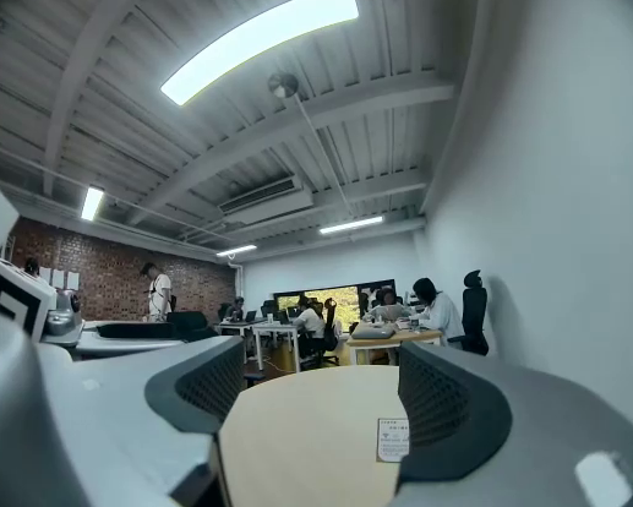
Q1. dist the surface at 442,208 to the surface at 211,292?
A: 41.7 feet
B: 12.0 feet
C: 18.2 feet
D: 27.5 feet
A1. C: 18.2 feet

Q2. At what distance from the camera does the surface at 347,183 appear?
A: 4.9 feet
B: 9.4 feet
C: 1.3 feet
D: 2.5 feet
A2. B: 9.4 feet

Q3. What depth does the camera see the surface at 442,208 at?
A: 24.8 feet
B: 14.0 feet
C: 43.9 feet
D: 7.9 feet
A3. D: 7.9 feet

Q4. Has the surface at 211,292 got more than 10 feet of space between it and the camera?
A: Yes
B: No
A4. A: Yes

